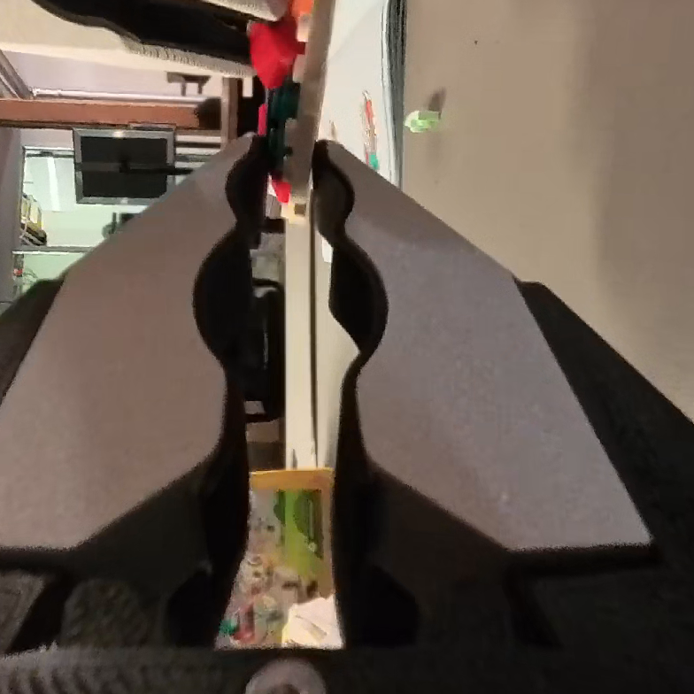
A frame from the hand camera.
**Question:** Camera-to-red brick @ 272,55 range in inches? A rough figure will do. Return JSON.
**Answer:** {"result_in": 5}

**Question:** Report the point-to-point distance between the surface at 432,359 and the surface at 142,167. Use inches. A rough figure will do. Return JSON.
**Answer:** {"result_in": 87}

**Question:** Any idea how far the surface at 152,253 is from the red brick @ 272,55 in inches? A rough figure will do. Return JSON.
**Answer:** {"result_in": 2}

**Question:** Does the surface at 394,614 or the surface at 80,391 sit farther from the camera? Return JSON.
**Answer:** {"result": "surface at 394,614"}

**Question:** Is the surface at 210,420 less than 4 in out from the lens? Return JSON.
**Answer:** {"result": true}

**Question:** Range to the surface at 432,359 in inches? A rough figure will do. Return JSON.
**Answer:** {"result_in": 3}

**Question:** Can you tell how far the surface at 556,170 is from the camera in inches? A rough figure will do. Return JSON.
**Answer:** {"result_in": 6}

